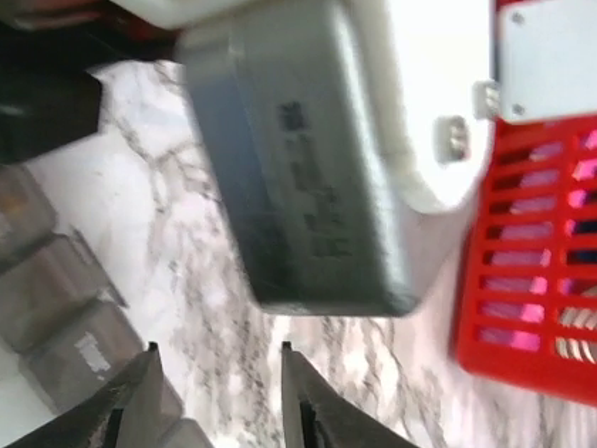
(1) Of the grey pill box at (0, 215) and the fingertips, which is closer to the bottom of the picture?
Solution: the fingertips
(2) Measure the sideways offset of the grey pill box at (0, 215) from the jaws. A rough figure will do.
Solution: left: 7 cm
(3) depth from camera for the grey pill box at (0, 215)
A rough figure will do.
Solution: ~18 cm
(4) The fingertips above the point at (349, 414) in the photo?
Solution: yes
